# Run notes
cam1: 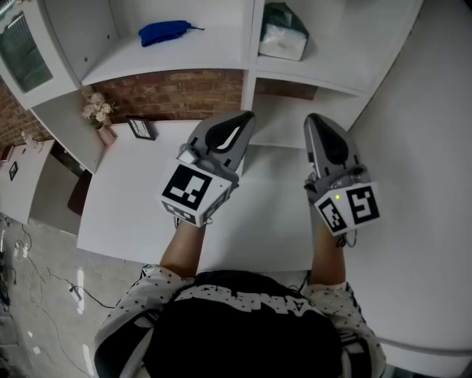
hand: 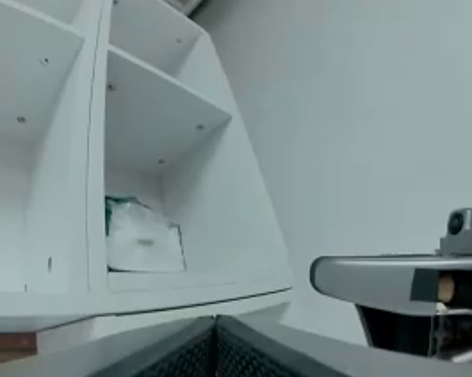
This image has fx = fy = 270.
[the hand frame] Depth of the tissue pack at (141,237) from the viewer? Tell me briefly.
Looks like 0.230 m.

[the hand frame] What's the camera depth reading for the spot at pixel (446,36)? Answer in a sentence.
I'd estimate 0.541 m.

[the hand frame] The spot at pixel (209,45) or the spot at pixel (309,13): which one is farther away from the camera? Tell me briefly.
Probably the spot at pixel (309,13).

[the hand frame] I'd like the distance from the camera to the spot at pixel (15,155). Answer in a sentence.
The camera is 0.355 m from the spot at pixel (15,155).

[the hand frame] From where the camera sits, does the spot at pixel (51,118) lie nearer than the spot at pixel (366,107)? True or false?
true

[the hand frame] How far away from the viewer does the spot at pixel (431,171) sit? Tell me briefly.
0.538 m from the camera.

